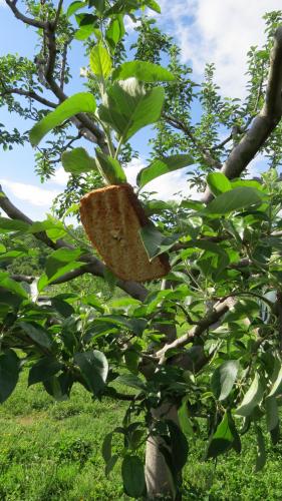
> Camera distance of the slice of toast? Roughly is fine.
Approx. 71 centimetres.
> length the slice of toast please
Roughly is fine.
Approx. 12 centimetres.
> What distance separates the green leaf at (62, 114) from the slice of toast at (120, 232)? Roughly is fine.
Approx. 14 centimetres.
